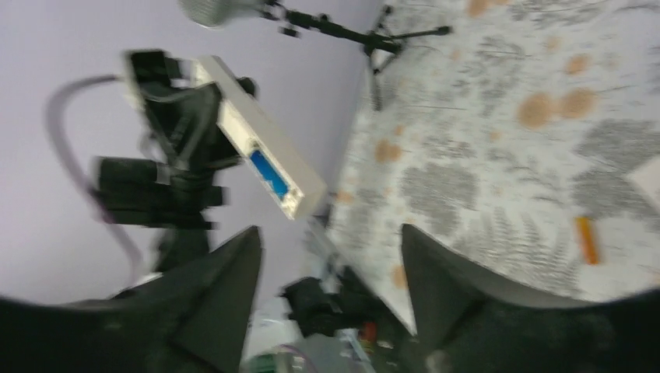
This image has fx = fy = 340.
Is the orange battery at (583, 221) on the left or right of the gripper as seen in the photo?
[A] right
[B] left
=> A
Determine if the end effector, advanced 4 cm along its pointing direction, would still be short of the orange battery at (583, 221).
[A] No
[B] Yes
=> B
